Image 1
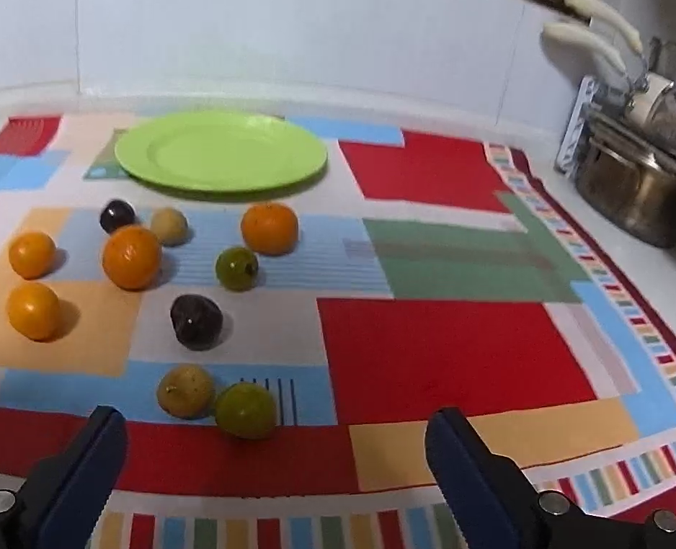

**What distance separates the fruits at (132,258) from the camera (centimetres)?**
24.9

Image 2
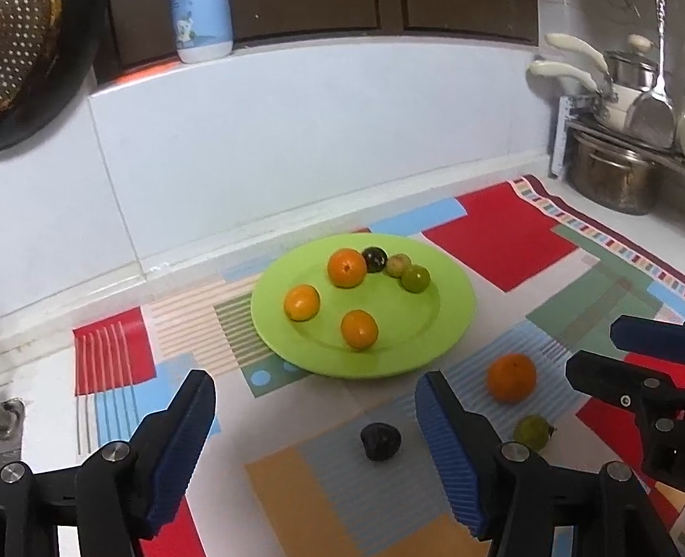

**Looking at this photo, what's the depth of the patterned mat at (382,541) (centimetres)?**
19.8

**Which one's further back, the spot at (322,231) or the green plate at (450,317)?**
spot at (322,231)

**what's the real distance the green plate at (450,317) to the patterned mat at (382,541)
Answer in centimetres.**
20.7

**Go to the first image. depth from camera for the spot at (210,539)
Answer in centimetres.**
15.4

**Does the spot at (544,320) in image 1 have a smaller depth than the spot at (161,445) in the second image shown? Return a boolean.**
False

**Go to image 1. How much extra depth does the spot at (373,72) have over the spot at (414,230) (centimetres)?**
14.9

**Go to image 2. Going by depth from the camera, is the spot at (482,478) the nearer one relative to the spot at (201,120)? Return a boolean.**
True

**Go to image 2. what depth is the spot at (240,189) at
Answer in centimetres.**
39.6

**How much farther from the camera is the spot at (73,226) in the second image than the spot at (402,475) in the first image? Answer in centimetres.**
11.7

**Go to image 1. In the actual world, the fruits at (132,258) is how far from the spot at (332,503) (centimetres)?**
18.1

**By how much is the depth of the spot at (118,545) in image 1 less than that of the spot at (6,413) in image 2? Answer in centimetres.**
12.6

